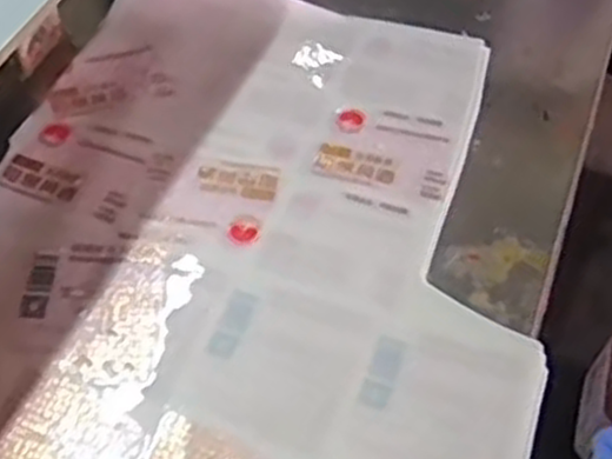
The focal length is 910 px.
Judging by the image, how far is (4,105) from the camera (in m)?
0.540

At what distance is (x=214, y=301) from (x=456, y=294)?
116mm

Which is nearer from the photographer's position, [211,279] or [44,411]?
[44,411]

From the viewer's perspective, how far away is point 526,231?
0.470m

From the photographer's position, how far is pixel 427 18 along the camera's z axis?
0.576 m

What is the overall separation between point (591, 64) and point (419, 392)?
10.18 inches

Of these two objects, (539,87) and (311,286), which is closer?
(311,286)

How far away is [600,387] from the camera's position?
918 mm

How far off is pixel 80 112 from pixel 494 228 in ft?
0.798

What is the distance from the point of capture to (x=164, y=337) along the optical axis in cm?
42.9

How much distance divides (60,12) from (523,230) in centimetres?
32.7

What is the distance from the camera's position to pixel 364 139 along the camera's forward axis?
51.0 centimetres

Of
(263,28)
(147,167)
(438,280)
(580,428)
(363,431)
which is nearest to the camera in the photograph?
(363,431)

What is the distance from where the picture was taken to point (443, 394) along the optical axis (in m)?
0.412

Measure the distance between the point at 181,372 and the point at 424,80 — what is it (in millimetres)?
232

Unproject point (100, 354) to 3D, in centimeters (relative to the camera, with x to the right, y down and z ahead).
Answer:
(-9.6, 5.8, 42.5)

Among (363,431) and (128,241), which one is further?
(128,241)

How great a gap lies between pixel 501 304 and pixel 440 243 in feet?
0.143

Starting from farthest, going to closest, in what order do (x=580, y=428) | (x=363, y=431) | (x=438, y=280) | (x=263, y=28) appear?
(x=580, y=428)
(x=263, y=28)
(x=438, y=280)
(x=363, y=431)

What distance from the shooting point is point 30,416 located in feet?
1.335

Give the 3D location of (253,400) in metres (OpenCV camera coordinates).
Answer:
(-0.024, 0.076, 0.410)

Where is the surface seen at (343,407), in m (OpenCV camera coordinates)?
(0.016, 0.078, 0.408)

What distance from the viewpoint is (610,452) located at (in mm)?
222
